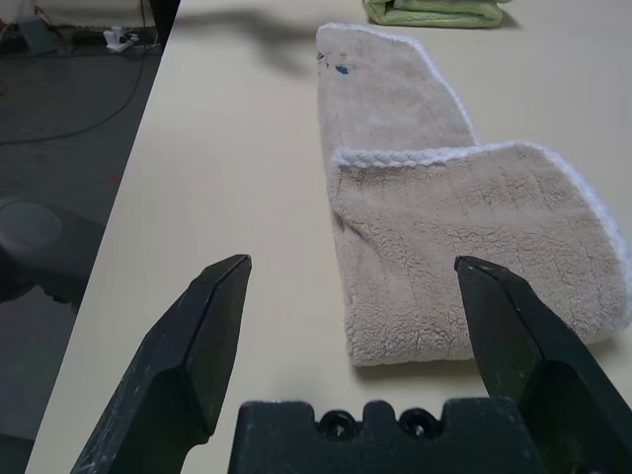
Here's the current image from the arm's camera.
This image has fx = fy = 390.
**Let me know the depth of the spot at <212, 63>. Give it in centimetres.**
I'd estimate 40.8 centimetres.

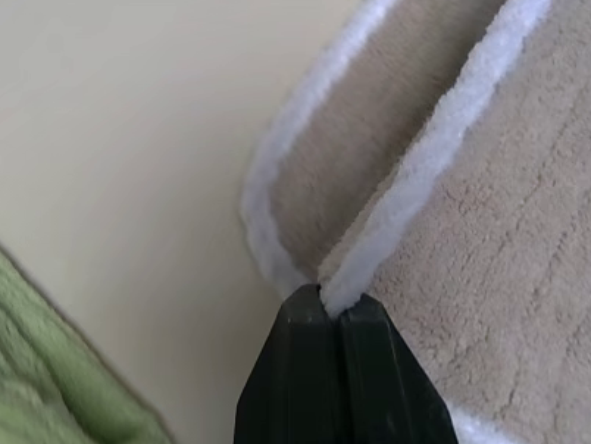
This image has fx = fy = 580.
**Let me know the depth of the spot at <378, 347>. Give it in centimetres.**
I'd estimate 9.4 centimetres.

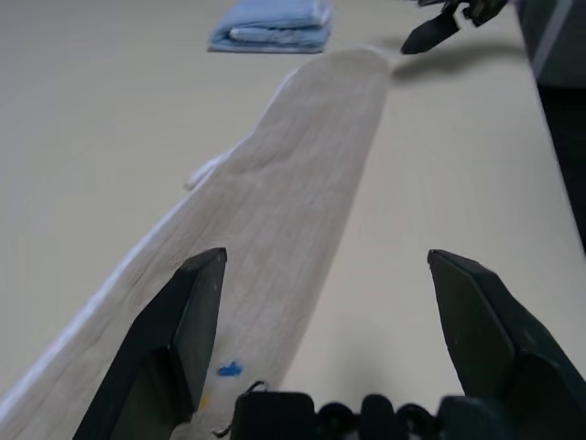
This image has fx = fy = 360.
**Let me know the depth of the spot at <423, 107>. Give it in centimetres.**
I'd estimate 41.0 centimetres.

